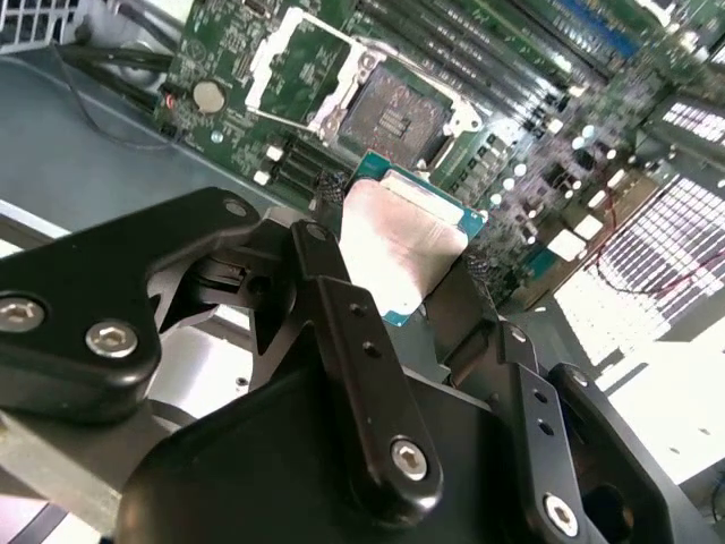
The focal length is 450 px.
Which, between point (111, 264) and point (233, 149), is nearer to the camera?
point (111, 264)

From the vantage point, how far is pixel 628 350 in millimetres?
251

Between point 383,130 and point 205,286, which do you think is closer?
point 205,286

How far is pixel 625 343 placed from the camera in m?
0.254

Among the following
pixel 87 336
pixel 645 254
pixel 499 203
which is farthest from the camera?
pixel 499 203

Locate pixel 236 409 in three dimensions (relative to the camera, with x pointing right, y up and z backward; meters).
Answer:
(-0.018, -0.020, -0.065)

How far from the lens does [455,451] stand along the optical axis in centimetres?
7.6

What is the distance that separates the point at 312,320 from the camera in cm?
8.6

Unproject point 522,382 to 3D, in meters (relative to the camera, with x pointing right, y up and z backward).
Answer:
(0.034, -0.023, -0.093)

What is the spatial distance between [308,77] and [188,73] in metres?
0.079

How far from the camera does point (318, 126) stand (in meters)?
0.298

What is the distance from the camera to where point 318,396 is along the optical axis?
74 millimetres

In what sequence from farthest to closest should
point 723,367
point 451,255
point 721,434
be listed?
point 721,434 → point 723,367 → point 451,255

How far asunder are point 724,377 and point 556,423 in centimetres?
49.5

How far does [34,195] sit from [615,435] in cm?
23.6

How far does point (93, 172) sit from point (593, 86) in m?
0.306

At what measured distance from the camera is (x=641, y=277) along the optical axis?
0.877ft

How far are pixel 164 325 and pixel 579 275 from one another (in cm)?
29.6

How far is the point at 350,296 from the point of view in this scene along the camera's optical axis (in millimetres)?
90

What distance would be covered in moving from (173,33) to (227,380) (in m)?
0.286

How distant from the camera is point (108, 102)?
30.3 cm

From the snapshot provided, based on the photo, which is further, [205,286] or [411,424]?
[205,286]

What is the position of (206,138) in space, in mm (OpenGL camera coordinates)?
(-108, 92, -315)
